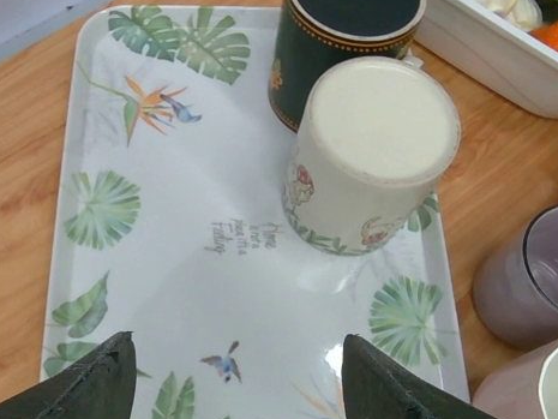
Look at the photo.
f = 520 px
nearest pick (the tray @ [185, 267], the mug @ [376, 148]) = the mug
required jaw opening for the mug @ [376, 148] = 9.4 centimetres
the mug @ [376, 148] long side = 14.2 centimetres
